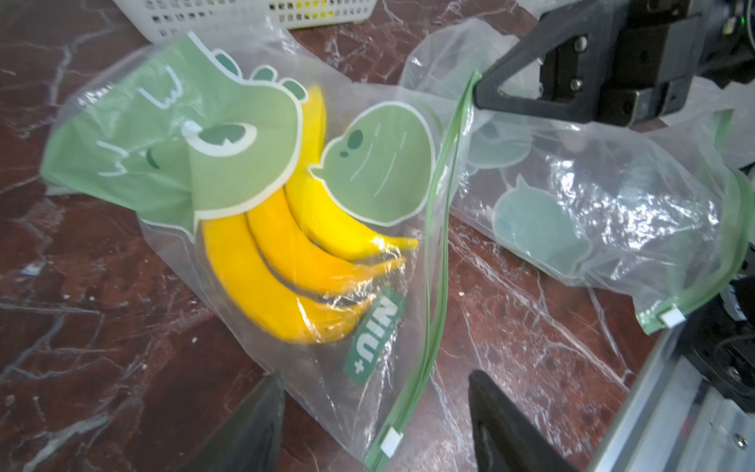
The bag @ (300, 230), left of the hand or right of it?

left

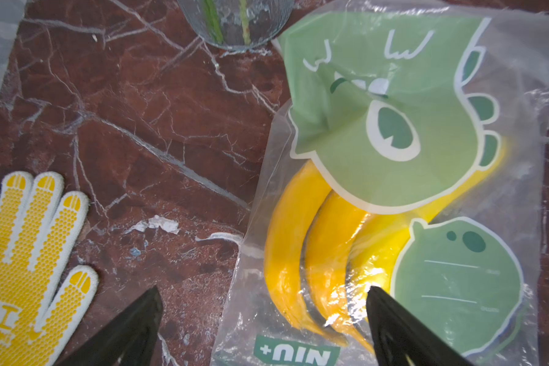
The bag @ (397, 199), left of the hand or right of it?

right

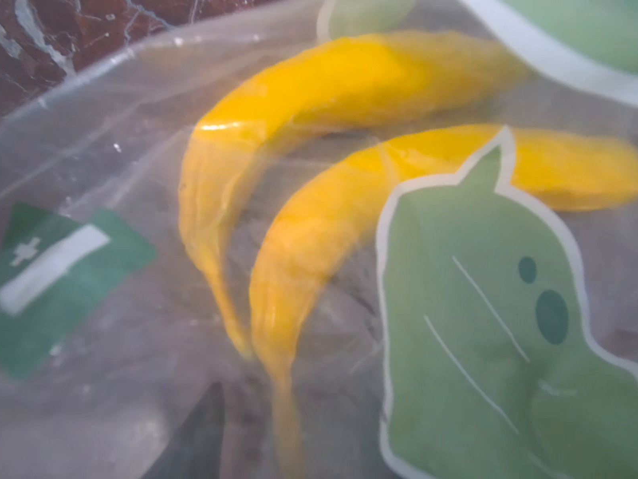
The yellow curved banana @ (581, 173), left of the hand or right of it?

right

